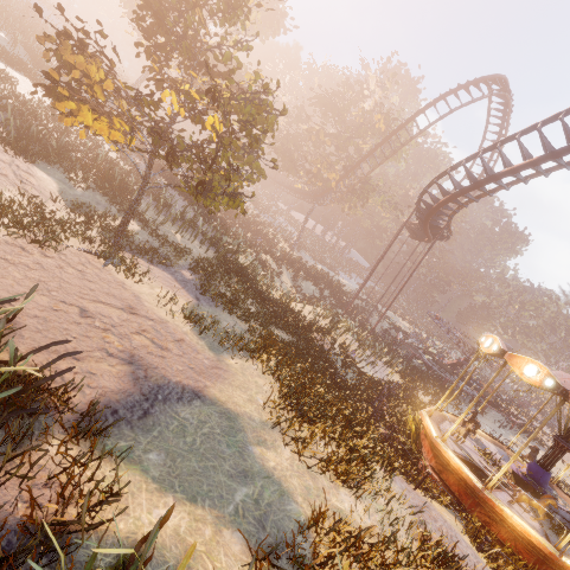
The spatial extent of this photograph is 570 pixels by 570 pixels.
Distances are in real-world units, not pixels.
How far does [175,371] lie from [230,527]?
10.9ft

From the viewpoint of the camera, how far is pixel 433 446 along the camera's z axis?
42.0ft

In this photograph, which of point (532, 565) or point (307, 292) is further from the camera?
point (307, 292)

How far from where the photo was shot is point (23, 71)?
20.9 metres

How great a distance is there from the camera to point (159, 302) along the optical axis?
32.8ft

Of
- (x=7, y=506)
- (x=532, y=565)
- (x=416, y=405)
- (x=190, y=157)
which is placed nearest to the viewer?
(x=7, y=506)

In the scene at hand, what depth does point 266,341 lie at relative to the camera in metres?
11.0

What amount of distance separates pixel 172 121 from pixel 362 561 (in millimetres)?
9839

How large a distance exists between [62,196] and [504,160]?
697 inches

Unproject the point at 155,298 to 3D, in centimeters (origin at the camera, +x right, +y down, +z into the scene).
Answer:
(-352, 37, 1013)

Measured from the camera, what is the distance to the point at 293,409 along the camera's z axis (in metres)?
8.84

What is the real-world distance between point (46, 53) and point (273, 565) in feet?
30.5

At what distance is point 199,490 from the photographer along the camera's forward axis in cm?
507

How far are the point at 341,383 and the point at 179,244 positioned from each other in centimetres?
913

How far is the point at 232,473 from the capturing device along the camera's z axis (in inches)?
226

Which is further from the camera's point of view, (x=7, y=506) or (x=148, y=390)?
(x=148, y=390)

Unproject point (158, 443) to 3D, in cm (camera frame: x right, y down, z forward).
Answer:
(-187, 233, 541)

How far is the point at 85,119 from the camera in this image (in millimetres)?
7271

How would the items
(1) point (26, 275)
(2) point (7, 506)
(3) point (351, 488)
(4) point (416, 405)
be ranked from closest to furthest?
(2) point (7, 506) → (3) point (351, 488) → (1) point (26, 275) → (4) point (416, 405)

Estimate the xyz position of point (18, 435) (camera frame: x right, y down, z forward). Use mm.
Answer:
(-3132, 1768, 4274)

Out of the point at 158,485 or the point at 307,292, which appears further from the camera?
the point at 307,292

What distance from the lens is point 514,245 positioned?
266 feet

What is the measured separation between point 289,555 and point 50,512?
2.99 metres
